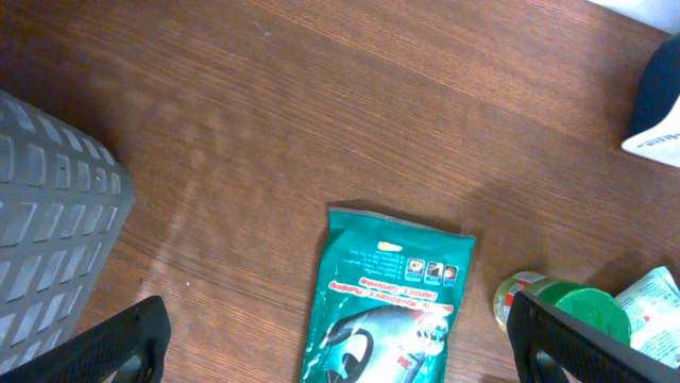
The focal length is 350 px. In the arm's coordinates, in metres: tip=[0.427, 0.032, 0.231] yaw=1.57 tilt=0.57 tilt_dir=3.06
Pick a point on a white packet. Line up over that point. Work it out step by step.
White packet: at (648, 301)
Spot straight below the gripper: (327, 255)
Offset right in the picture ≈ 0.298 m
Offset up in the picture ≈ -0.041 m
Picture right, in the arm's axes = (cos(yaw), sin(yaw)) = (cos(1.57), sin(1.57)) = (0.001, 1.000)
Picture up, in the arm's axes = (-sin(yaw), cos(yaw)) = (-1.000, 0.001)
Move = offset right · picture right + offset up · picture up = 0.298 · (0.001, 1.000) + (-0.041) · (-1.000, 0.001) = (0.041, 0.298) m
New position = tip + move = (0.427, 0.032) + (0.041, 0.298) = (0.468, 0.330) m
Length of the move = √(0.041² + 0.298²) = 0.301 m
Already lined up (within 0.02 m)? 0.301 ≥ 0.02, so no
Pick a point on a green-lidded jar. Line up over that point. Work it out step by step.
Green-lidded jar: at (579, 299)
Spot straight below the gripper: (327, 255)
Offset right in the picture ≈ 0.189 m
Offset up in the picture ≈ -0.028 m
Picture right, in the arm's axes = (cos(yaw), sin(yaw)) = (cos(1.57), sin(1.57)) = (0.001, 1.000)
Picture up, in the arm's axes = (-sin(yaw), cos(yaw)) = (-1.000, 0.001)
Move = offset right · picture right + offset up · picture up = 0.189 · (0.001, 1.000) + (-0.028) · (-1.000, 0.001) = (0.028, 0.189) m
New position = tip + move = (0.427, 0.032) + (0.028, 0.189) = (0.455, 0.221) m
Length of the move = √(0.028² + 0.189²) = 0.191 m
Already lined up (within 0.02 m)? 0.191 ≥ 0.02, so no
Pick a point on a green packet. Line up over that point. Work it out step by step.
Green packet: at (395, 262)
Spot straight below the gripper: (327, 255)
Offset right in the picture ≈ 0.062 m
Offset up in the picture ≈ -0.006 m
Picture right, in the arm's axes = (cos(yaw), sin(yaw)) = (cos(1.57), sin(1.57)) = (0.001, 1.000)
Picture up, in the arm's axes = (-sin(yaw), cos(yaw)) = (-1.000, 0.001)
Move = offset right · picture right + offset up · picture up = 0.062 · (0.001, 1.000) + (-0.006) · (-1.000, 0.001) = (0.006, 0.062) m
New position = tip + move = (0.427, 0.032) + (0.006, 0.062) = (0.433, 0.094) m
Length of the move = √(0.006² + 0.062²) = 0.062 m
Already lined up (within 0.02 m)? 0.062 ≥ 0.02, so no
